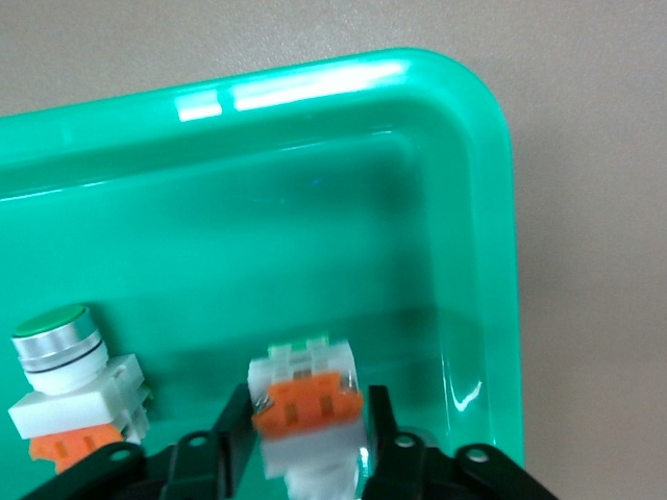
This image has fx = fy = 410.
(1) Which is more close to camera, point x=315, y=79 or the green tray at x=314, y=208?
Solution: The nearer one is point x=315, y=79.
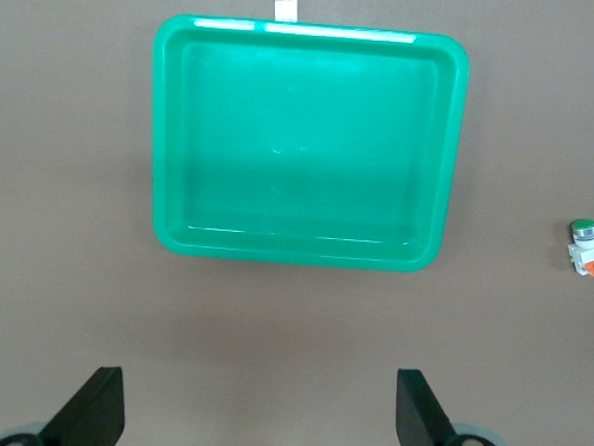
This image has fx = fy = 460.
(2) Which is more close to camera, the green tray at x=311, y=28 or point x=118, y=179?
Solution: The nearer one is the green tray at x=311, y=28.
